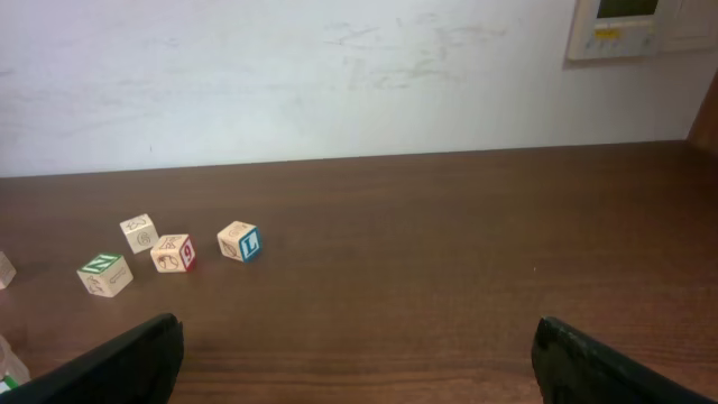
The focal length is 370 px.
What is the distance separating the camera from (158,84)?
1.899 ft

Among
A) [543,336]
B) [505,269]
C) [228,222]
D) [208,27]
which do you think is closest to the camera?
[543,336]

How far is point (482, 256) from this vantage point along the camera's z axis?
39.1 centimetres

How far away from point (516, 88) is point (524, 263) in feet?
1.097

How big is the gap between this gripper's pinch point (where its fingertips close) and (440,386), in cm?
20.6

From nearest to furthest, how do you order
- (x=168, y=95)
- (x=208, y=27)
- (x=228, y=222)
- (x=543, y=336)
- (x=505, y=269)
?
(x=543, y=336) < (x=505, y=269) < (x=228, y=222) < (x=208, y=27) < (x=168, y=95)

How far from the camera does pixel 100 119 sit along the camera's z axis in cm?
60.7

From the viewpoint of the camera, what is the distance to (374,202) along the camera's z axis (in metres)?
0.502

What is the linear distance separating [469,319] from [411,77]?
395 millimetres

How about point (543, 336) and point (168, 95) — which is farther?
point (168, 95)

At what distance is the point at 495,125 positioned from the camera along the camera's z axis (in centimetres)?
61.8

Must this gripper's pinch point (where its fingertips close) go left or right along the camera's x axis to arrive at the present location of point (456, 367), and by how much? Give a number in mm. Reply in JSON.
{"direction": "right", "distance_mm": 77}

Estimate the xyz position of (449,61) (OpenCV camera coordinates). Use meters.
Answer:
(0.145, -0.216, 0.563)

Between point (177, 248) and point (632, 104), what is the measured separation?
717 millimetres

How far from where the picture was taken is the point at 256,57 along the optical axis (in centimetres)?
55.9

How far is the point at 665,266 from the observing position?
36.2cm

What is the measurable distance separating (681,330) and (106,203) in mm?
685

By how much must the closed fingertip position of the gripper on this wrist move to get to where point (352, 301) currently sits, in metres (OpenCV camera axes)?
(-0.003, 0.060, 0.247)

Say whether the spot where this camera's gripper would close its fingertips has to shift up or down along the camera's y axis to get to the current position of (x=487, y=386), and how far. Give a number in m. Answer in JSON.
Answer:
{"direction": "down", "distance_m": 0.100}

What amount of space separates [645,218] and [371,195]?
34.1 centimetres

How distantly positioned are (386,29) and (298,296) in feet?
1.337

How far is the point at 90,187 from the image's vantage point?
58.2 cm

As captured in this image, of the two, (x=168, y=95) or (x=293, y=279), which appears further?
(x=168, y=95)

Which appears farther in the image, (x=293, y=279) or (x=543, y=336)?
(x=293, y=279)

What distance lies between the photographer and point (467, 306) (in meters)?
0.330

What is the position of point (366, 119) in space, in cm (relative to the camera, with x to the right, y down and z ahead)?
(1.8, -13.6, 61.0)

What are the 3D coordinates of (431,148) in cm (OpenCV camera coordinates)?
(13.3, -9.1, 64.0)
